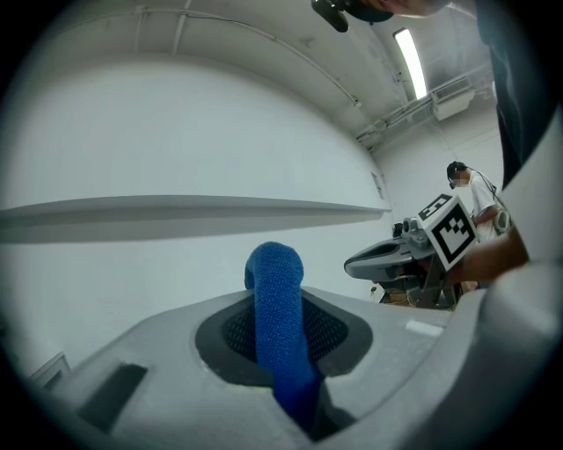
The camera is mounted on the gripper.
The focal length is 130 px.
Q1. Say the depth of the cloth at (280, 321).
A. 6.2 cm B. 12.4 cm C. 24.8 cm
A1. A. 6.2 cm

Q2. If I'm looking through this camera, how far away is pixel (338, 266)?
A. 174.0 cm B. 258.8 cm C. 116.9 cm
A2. C. 116.9 cm

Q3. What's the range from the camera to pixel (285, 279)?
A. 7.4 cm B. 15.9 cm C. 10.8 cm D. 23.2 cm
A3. A. 7.4 cm

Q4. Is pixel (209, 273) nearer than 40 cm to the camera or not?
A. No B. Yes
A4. A. No

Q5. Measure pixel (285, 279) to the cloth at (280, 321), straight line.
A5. 2.3 cm

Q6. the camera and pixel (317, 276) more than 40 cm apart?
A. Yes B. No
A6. A. Yes

